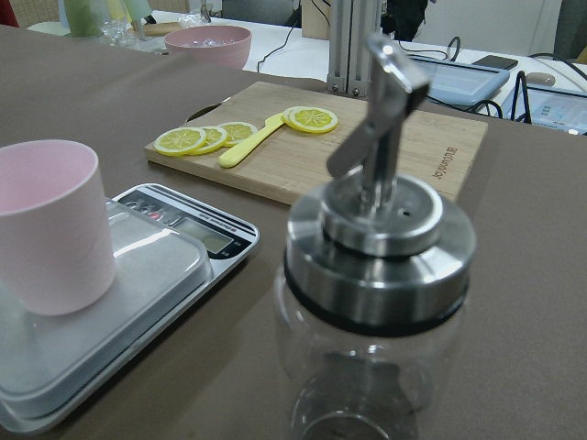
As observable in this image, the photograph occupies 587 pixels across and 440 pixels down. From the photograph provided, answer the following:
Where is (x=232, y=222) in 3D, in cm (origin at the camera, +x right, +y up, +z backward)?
(-5.2, -0.3, -35.3)

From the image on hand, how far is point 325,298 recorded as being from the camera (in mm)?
107

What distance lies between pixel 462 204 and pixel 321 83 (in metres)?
0.330

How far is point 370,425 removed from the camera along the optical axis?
12.5cm

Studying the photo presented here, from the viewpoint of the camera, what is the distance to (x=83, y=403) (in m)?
0.250

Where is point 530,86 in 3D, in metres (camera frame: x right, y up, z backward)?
(0.468, 0.262, -0.840)

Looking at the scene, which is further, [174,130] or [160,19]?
[160,19]

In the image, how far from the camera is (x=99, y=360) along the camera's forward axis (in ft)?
0.787

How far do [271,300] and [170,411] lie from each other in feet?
0.332

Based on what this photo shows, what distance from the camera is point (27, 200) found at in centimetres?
25.8

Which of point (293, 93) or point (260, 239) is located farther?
point (293, 93)

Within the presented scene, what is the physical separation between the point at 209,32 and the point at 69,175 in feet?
2.932

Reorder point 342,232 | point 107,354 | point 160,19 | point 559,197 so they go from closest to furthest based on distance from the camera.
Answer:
point 342,232 < point 107,354 < point 559,197 < point 160,19

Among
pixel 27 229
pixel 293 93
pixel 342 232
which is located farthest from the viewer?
pixel 293 93

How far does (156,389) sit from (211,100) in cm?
46.3

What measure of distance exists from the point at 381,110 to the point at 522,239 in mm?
322

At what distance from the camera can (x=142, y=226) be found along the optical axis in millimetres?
324

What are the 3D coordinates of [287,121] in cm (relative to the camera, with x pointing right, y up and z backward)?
(-0.8, 11.4, -49.8)

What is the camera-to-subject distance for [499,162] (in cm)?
46.5

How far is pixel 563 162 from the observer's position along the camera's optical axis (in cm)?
46.2

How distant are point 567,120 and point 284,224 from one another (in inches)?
23.82

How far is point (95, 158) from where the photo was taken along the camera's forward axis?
235mm

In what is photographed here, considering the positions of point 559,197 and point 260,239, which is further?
point 559,197
